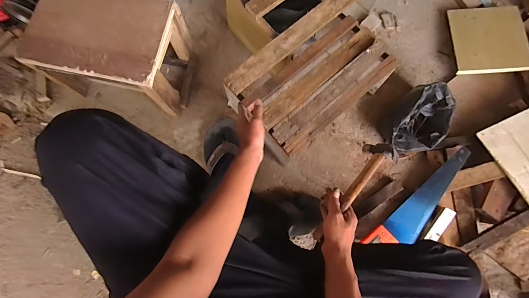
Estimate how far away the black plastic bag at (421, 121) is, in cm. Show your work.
Endpoints: (390, 157), (453, 97)
Real size ≈ 23.6 cm
Size in pixels = √((453 − 390)² + (157 − 97)²) = 87 px
Focal length ≈ 270 px
Distance = focal length × real size / size in pixels = 270 × 23.6 / 87 = 73.2 cm
